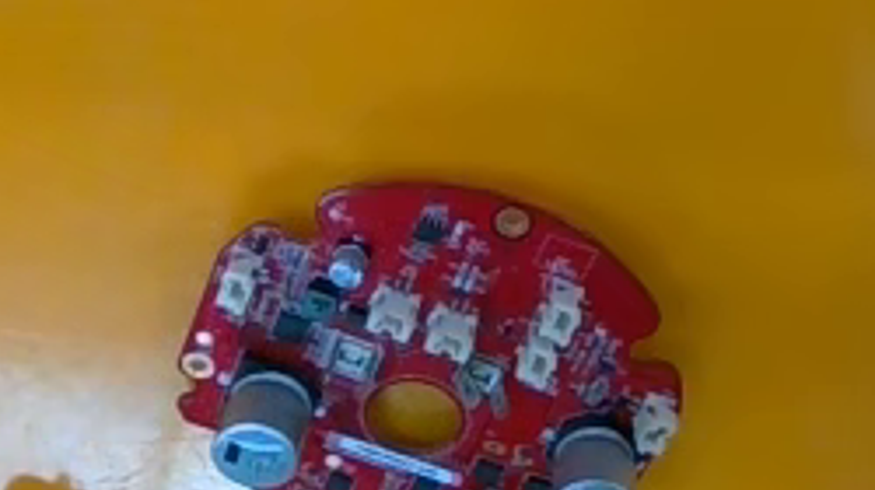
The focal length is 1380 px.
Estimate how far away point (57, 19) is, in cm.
24.1
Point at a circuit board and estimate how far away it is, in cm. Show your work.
Location: (428, 362)
Edge pixels: (219, 260), (637, 479)
Size in the image = √((637 - 219)² + (479 - 260)²) = 472 px
Actual size ≈ 8.6 cm
Distance = focal length × actual size / size in the image = 1380 × 8.6 / 472 = 25.1 cm
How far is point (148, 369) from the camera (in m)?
0.266
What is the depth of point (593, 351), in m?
0.252
